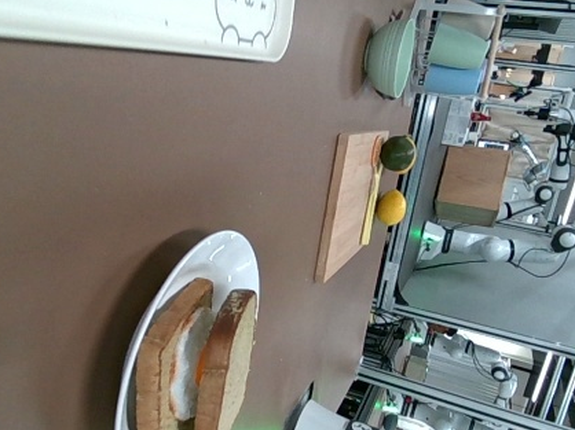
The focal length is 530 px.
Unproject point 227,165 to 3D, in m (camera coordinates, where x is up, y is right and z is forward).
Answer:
(0.043, -0.053, 0.471)

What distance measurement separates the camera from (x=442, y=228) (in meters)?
2.770

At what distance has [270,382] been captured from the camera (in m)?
0.742

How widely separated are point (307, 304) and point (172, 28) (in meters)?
0.570

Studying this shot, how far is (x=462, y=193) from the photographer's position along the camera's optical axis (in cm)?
297.4

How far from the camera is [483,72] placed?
3.790 ft

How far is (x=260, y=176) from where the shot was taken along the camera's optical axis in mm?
550

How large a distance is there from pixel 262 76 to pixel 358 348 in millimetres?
1145

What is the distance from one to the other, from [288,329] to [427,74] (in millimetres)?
674

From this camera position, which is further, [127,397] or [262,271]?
[262,271]

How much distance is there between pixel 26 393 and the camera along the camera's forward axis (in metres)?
0.283

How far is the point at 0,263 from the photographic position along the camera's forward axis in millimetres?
252

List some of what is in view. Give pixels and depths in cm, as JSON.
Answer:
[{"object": "slices", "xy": [196, 374], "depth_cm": 39.3}]

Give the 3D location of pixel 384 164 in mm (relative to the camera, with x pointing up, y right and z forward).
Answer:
(96, 185, 1055)

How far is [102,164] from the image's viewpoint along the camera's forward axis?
0.312 meters

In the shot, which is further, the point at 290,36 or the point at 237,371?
the point at 290,36

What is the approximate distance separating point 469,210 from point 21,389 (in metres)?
2.937

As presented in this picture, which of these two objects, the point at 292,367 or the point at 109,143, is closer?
the point at 109,143
